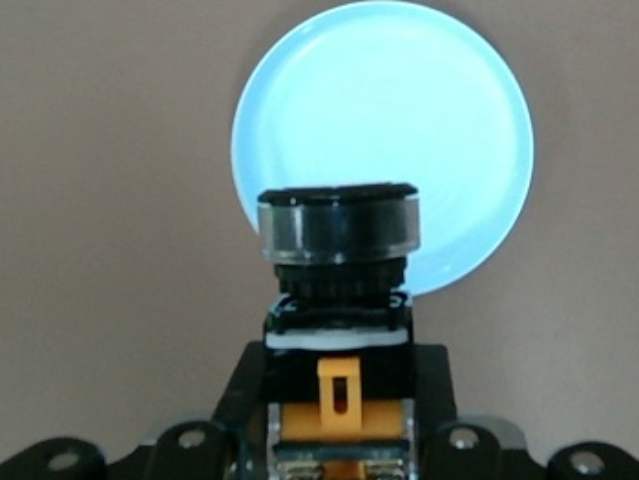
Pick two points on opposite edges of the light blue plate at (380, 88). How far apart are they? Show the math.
Real size ≈ 18.5 cm
Edge pixels: (251, 77), (526, 195)
Apparent size = √((526 − 251)² + (195 − 77)²) = 299 px
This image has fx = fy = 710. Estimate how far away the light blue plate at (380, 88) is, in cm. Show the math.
Distance = focal length × real size ÷ apparent size = 710 × 18.5 ÷ 299 = 43.9 cm
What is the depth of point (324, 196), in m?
0.148
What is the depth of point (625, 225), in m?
0.460
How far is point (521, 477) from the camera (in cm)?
11.4
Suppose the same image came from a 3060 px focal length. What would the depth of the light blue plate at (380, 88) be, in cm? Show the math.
Distance = focal length × real size ÷ apparent size = 3060 × 18.5 ÷ 299 = 189.3 cm
